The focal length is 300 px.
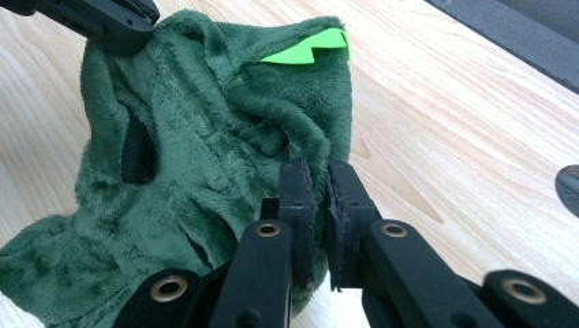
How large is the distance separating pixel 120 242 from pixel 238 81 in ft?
0.373

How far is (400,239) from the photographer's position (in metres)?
0.066

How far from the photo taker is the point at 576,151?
0.799 ft

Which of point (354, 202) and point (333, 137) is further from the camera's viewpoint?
point (333, 137)

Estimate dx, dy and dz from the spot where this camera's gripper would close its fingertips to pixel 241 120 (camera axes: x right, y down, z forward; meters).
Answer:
(-0.030, -0.025, 0.016)

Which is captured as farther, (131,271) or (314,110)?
(131,271)

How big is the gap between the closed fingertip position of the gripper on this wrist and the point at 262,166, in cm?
2.1

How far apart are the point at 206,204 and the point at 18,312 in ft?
0.578

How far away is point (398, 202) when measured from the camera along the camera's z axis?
0.225 metres

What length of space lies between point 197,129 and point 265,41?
0.048 m

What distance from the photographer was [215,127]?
0.128 meters

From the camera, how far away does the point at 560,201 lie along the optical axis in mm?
225

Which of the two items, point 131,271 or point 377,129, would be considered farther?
point 377,129

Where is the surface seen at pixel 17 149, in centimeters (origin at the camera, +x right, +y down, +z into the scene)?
(-22.7, -1.2, 24.6)

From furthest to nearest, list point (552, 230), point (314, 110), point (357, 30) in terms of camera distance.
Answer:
point (357, 30)
point (552, 230)
point (314, 110)

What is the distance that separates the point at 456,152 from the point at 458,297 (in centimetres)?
22.4

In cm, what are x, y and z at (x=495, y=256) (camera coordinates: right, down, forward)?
(14.5, 6.5, 20.8)

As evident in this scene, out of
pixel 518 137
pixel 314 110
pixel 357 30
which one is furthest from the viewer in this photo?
pixel 357 30

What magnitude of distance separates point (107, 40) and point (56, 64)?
0.722 feet

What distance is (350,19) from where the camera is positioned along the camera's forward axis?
1.014ft

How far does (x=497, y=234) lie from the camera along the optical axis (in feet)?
0.703

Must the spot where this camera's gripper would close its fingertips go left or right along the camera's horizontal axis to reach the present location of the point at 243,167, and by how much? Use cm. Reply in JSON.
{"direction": "left", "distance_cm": 2.7}

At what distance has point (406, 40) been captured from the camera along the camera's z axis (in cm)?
29.7

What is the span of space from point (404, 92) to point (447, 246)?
0.137 metres

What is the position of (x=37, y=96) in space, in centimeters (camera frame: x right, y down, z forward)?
(-23.1, -6.2, 27.0)

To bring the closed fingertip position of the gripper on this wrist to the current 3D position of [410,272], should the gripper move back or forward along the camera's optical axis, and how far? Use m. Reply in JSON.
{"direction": "back", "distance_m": 0.056}

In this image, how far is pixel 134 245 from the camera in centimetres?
16.1
